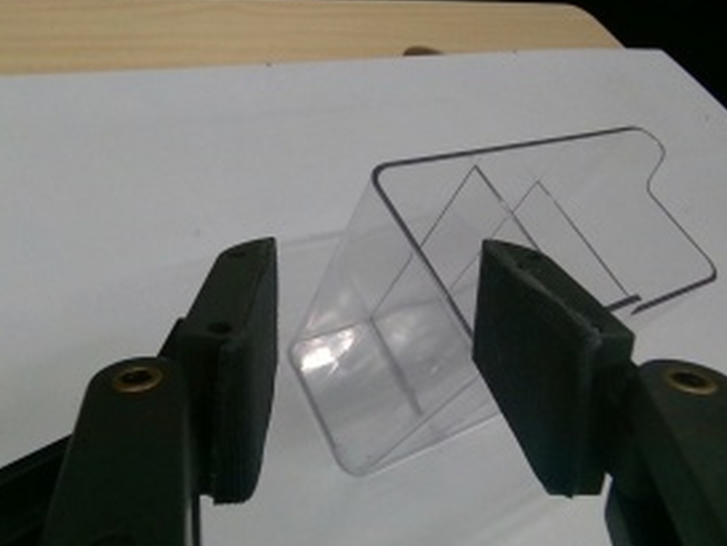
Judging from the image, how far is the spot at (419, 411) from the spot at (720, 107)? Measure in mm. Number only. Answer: 481
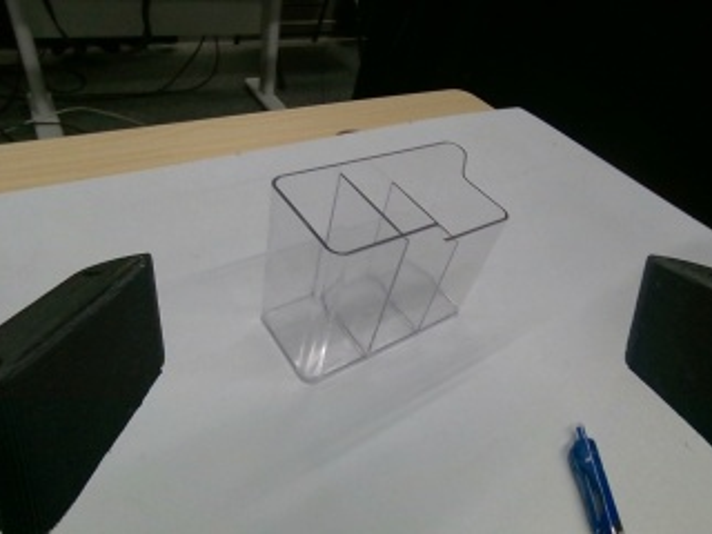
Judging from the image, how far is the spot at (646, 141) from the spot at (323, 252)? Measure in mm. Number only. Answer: 854
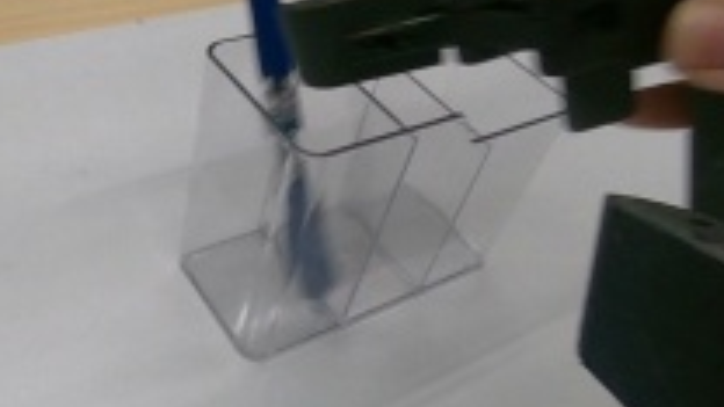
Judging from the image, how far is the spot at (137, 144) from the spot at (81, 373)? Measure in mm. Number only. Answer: 130
